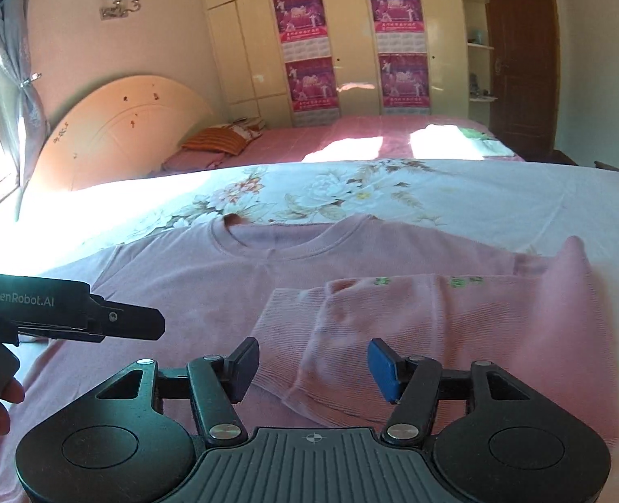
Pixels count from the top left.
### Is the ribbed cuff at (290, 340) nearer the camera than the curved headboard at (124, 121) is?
Yes.

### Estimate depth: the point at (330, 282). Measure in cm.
26.1 cm.

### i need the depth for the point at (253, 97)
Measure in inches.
93.3 in.

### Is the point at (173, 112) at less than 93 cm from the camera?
No.

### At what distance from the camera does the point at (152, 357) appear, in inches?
9.0 in.

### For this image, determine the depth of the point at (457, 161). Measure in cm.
44.1 cm.

